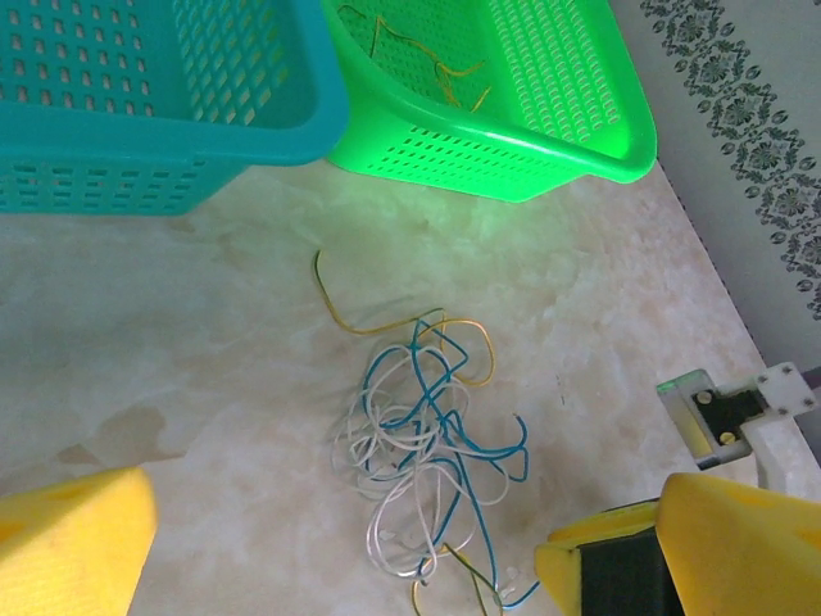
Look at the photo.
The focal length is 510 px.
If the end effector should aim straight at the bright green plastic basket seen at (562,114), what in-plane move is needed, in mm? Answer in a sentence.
Shift it 125 mm right and 37 mm up.
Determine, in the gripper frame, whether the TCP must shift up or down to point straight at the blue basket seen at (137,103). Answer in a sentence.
It's up in the gripper's frame.
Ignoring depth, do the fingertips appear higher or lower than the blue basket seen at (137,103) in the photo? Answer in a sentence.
In the photo, the fingertips appear lower than the blue basket seen at (137,103).
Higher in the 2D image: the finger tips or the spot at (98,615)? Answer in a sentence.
The finger tips are higher in the 2D image.
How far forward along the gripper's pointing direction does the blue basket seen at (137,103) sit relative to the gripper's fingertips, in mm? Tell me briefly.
The blue basket seen at (137,103): 210 mm.
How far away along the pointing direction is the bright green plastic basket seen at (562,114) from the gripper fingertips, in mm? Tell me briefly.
362 mm ahead.
